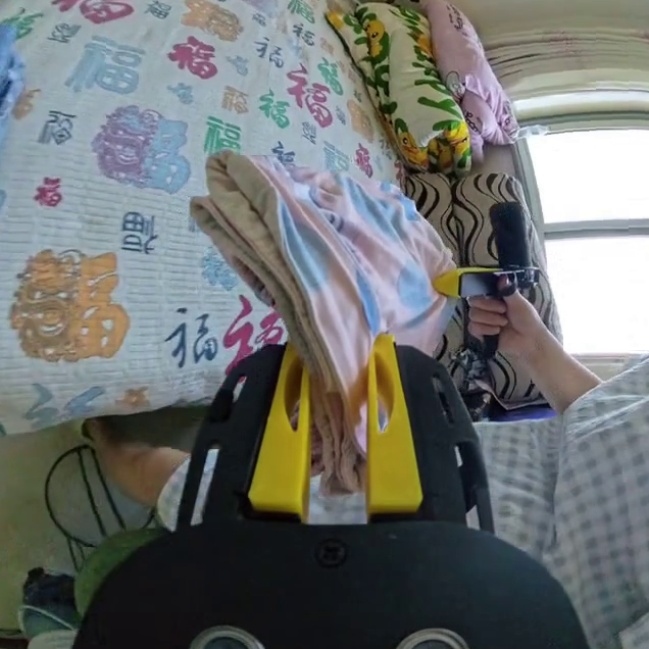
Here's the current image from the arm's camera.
Operator: What's the camera depth reading for the green-and-yellow patterned pillow at <401, 84> in centimeters? A rough figure will do. Reply in plain English.
Robot: The image puts the green-and-yellow patterned pillow at <401, 84> at a depth of 106 centimetres.
Operator: Looking at this photo, what's the depth of point <153, 368> in centimeters? A rough figure will do. Reply in plain English.
Robot: The camera is separated from point <153, 368> by 46 centimetres.
Operator: Next, the distance between the green-and-yellow patterned pillow at <401, 84> and point <425, 137>. [centimeters] A rough figure will do. Reply in plain English.
Robot: The distance separating the green-and-yellow patterned pillow at <401, 84> and point <425, 137> is roughly 31 centimetres.
Operator: What is the depth value of the bed at <151, 135> in centimeters? A rough figure will do. Reply in plain English.
Robot: Seen from the camera, the bed at <151, 135> lies at a depth of 44 centimetres.
Operator: Give me the range from the camera to point <433, 185>. [centimeters] A rough figure will do. Reply in plain English.
Robot: In camera coordinates, point <433, 185> has a depth of 136 centimetres.
Operator: Compute the depth of point <491, 180> in camera coordinates. [centimeters] A rough figure will do. Reply in plain English.
Robot: Point <491, 180> lies at roughly 126 centimetres from the camera.
